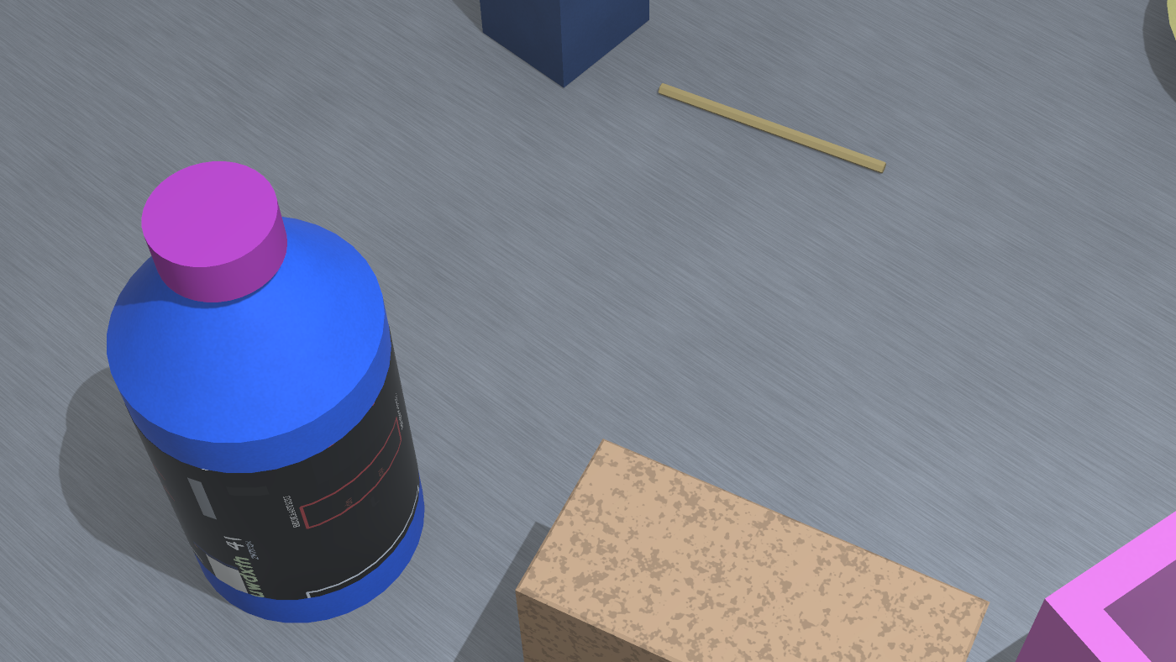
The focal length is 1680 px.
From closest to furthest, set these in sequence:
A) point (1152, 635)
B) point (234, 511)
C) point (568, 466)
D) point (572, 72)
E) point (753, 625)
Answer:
point (1152, 635) < point (753, 625) < point (234, 511) < point (568, 466) < point (572, 72)

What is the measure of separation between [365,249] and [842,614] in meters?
0.222

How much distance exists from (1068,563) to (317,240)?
230 millimetres

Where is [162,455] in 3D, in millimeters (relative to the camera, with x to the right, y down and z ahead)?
(-103, 30, 404)

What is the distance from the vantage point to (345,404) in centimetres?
39.5

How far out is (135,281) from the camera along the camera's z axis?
0.400 meters

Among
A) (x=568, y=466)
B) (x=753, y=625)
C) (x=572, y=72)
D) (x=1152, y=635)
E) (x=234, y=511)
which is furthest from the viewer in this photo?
(x=572, y=72)

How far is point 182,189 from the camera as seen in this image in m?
0.374

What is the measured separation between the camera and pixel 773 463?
0.493 meters

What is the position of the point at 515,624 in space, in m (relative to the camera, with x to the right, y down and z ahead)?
(-0.020, 0.081, 0.465)

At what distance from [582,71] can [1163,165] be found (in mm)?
197

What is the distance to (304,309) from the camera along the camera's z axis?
1.263ft

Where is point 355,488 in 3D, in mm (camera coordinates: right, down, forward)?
(-59, 40, 423)

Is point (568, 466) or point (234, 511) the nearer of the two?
point (234, 511)

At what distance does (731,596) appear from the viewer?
0.389 m

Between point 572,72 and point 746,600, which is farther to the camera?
point 572,72

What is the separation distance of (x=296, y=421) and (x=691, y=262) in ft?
0.603

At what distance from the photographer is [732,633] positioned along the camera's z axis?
38.4cm

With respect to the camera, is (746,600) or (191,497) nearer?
(746,600)

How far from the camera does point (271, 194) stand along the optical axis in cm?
37.3

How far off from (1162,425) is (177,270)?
29.5 centimetres

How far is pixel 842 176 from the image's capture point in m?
0.554

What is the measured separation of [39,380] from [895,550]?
0.263 meters
